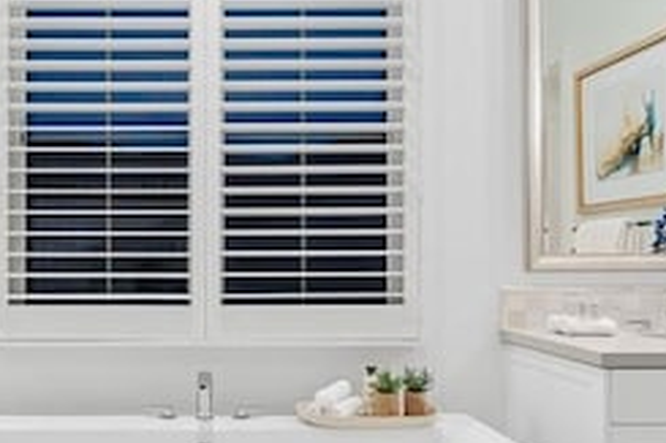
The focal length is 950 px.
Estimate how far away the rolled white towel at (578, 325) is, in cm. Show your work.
Edges: (547, 324), (618, 327)
Physical size ~ 20.2 cm
Size in pixels = sqrt((618 - 547)**2 + (327 - 324)**2) = 71 px
Distance = focal length * physical size / size in pixels = 950 * 20.2 / 71 = 270.3 cm
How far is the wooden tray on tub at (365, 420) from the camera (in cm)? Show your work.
Edges: (295, 414), (432, 425)
Physical size ~ 38.4 cm
Size in pixels = sqrt((432 - 295)**2 + (425 - 414)**2) = 137 px
Distance = focal length * physical size / size in pixels = 950 * 38.4 / 137 = 266.3 cm
